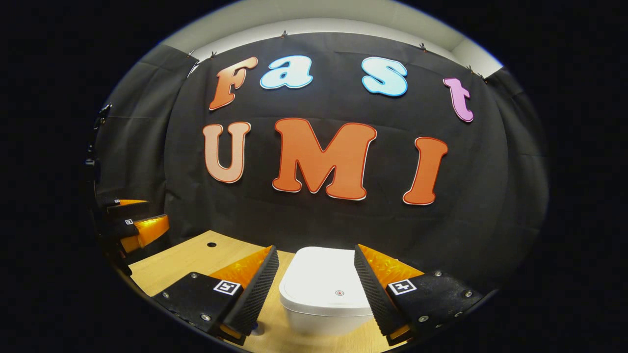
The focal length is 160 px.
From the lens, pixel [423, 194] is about 51.9 cm away.
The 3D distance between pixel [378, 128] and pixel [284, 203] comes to 50.0 cm.
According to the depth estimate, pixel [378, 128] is 51.5 cm from the camera.
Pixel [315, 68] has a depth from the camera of 51.3 cm.
